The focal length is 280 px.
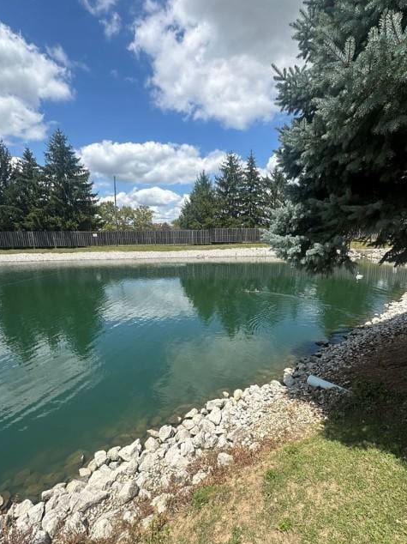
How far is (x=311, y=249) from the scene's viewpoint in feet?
13.7

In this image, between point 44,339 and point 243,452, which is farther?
point 44,339

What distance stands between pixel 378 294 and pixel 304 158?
1464cm

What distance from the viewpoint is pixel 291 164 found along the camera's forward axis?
14.6 ft

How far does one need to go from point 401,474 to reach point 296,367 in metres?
4.56

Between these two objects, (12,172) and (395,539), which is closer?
(395,539)

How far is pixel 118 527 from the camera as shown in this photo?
10.9ft

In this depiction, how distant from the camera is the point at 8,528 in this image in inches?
147

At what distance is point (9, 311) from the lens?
14606 mm

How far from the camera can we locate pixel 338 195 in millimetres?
4043

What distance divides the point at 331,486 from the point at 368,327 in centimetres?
843

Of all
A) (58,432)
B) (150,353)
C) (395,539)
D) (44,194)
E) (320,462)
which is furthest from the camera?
(44,194)

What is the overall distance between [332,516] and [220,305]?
41.2 ft

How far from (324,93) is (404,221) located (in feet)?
6.21

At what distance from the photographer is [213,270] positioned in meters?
26.9

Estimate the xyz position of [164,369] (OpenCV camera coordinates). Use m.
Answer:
(-1.16, 2.92, 8.20)

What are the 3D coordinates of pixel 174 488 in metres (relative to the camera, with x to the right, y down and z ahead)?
(-0.40, 3.02, 3.74)

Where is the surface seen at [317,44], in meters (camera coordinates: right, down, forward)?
(1.51, -2.98, 3.77)

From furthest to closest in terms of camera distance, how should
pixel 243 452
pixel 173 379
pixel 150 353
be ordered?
pixel 150 353 → pixel 173 379 → pixel 243 452

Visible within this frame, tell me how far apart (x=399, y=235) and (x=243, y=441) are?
4139mm

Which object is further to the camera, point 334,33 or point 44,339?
point 44,339

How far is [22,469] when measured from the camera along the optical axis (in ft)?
16.2

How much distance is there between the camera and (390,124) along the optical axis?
2.87m
